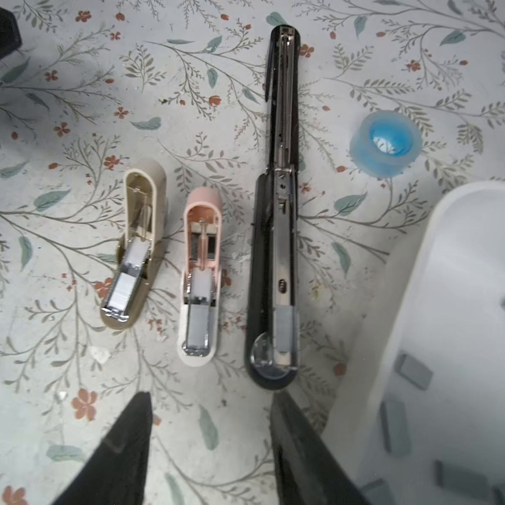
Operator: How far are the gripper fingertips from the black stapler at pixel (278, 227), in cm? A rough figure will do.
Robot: 13 cm
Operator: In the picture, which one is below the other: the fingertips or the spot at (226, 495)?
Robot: The spot at (226, 495)
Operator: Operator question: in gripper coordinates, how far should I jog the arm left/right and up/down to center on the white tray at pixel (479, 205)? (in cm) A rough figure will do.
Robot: Right by 17 cm and up by 3 cm
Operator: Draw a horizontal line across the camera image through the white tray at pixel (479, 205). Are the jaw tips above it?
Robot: No
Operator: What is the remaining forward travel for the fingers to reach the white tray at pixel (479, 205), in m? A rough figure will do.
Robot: 0.11 m
